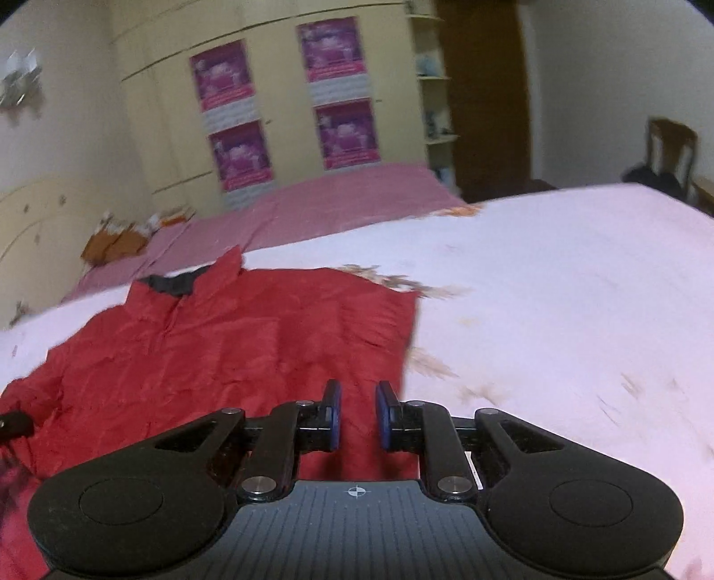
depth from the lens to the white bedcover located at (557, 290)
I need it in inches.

It's 11.1 in away.

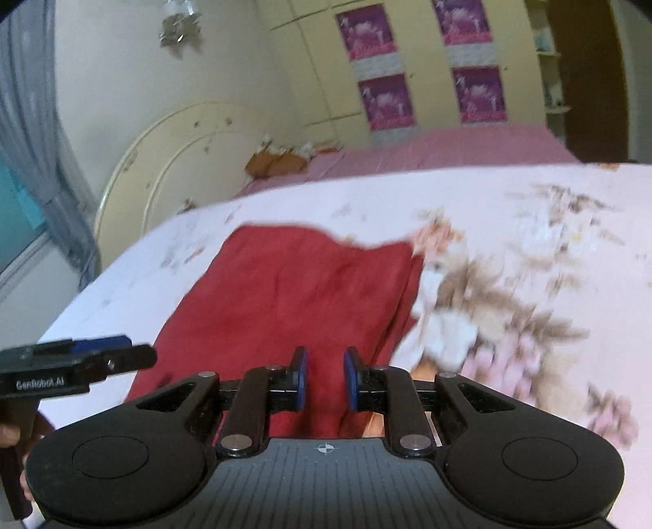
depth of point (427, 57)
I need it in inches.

It's 65.9 in away.

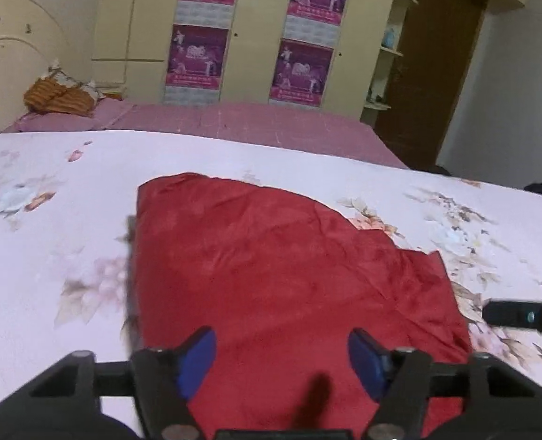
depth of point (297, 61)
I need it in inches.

It's 91.0 in away.

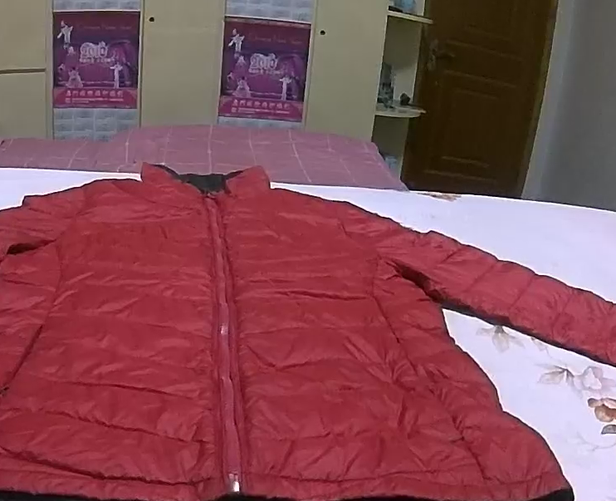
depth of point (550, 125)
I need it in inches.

It's 139.8 in away.

